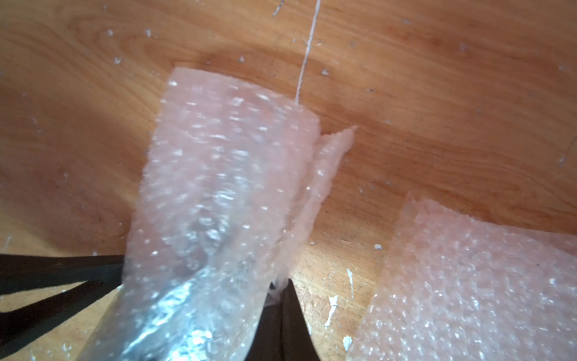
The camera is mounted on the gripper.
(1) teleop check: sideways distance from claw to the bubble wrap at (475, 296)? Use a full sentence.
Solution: The left/right displacement of the bubble wrap at (475, 296) relative to the tool tip is 0.122m to the right.
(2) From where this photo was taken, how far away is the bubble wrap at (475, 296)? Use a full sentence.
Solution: The distance between the lens and the bubble wrap at (475, 296) is 0.128m.
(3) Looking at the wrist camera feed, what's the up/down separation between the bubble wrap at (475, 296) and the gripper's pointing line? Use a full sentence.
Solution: In the tool frame, the bubble wrap at (475, 296)'s up/down displacement from the approach line is 0.033m down.
